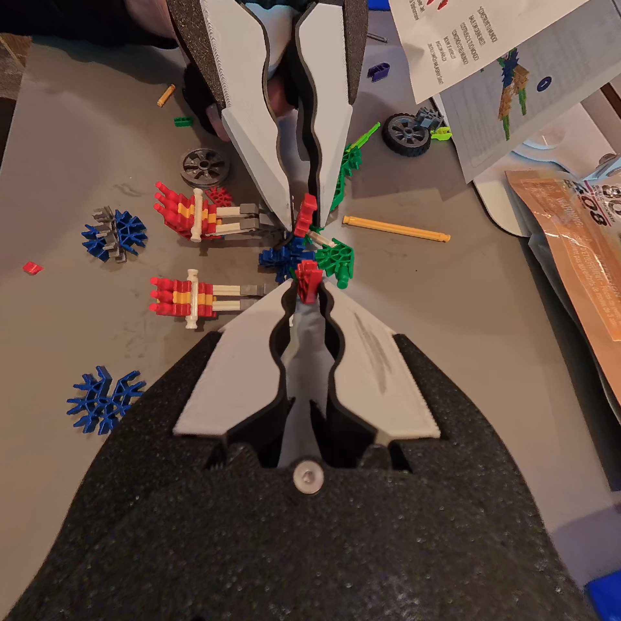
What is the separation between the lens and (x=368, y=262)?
0.199 meters

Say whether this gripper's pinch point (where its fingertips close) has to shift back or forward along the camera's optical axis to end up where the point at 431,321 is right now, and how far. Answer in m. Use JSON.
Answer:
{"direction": "forward", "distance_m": 0.037}

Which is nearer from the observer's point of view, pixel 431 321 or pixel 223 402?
pixel 223 402

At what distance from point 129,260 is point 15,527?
5.99 inches

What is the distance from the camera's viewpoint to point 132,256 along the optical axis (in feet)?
0.592

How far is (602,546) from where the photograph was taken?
15.5 cm

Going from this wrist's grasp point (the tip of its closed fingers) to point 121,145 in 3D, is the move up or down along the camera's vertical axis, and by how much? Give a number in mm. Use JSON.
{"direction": "up", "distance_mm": 117}

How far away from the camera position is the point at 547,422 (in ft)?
0.573

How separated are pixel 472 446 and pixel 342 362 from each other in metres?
0.039

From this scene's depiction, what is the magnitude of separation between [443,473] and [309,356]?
0.394 ft

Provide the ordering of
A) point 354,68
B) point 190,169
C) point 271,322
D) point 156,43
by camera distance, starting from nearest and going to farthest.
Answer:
point 271,322 → point 354,68 → point 190,169 → point 156,43

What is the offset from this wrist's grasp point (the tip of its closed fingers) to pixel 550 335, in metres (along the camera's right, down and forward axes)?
(0.180, 0.034, 0.043)

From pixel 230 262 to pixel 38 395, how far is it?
0.439 feet

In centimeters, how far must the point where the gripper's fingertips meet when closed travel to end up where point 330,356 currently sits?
5.2

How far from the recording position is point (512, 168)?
0.786 feet

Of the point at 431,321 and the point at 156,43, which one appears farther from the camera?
the point at 156,43

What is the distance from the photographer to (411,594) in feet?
0.125

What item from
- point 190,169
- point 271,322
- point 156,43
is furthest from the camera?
point 156,43

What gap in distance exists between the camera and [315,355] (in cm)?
17.3

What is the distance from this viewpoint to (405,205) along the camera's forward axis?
22.0cm

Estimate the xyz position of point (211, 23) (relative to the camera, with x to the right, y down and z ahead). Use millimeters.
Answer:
(-43, -125, 113)

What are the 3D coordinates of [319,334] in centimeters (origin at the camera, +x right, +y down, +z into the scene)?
(0.6, 1.6, 17.8)

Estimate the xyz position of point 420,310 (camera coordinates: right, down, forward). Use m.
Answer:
(0.081, 0.000, 0.191)

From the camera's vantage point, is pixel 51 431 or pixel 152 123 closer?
pixel 51 431

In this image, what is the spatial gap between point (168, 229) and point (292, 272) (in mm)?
101

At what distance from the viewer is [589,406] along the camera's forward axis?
0.594 feet

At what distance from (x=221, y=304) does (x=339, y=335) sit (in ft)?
0.297
